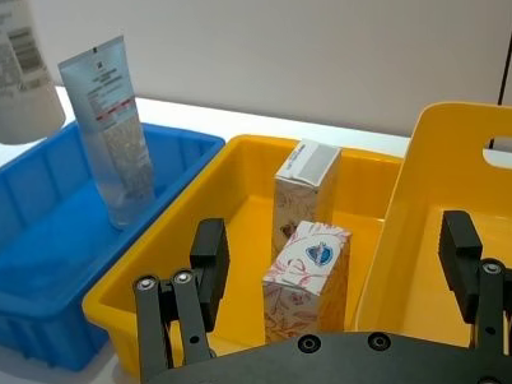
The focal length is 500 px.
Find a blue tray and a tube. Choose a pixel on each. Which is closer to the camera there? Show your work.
Blue tray: at (4, 259), depth ~ 46.6 cm
Tube: at (96, 77), depth ~ 38.0 cm
Depths: 38.0 < 46.6
Closer to the camera: tube
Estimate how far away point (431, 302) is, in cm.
40.4
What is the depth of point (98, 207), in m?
0.529
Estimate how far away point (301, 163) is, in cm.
38.8
